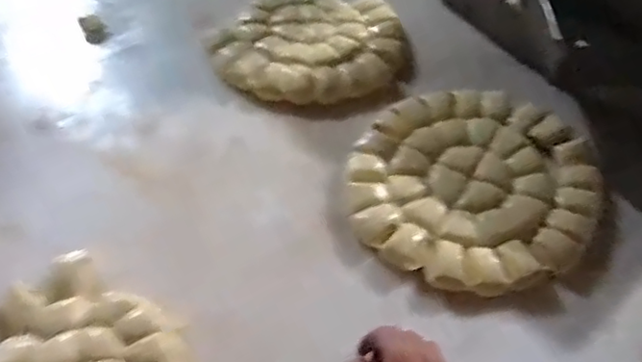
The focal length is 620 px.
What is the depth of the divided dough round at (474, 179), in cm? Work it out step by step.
Opposite edges: (342, 194), (606, 194)
Physical size ≈ 32.4 cm
Size in the image = 606 - 342 = 264 px
Distance from the camera = focal length * physical size / size in the image = 620 * 32.4 / 264 = 76.1 cm
